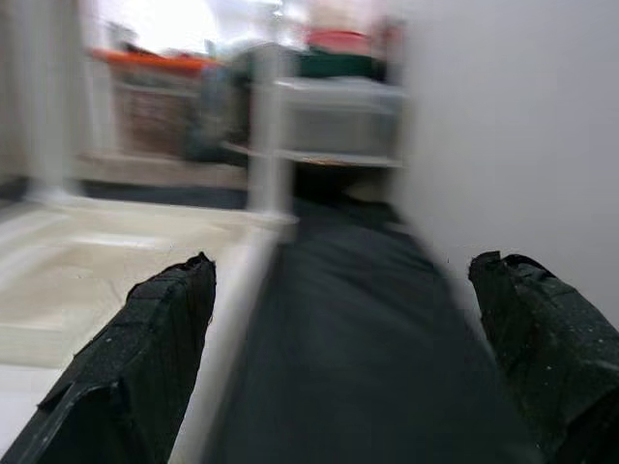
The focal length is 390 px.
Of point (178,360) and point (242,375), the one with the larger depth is point (242,375).
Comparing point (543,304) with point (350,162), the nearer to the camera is point (543,304).
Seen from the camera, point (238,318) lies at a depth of 37.9 cm.
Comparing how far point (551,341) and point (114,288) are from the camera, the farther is point (114,288).
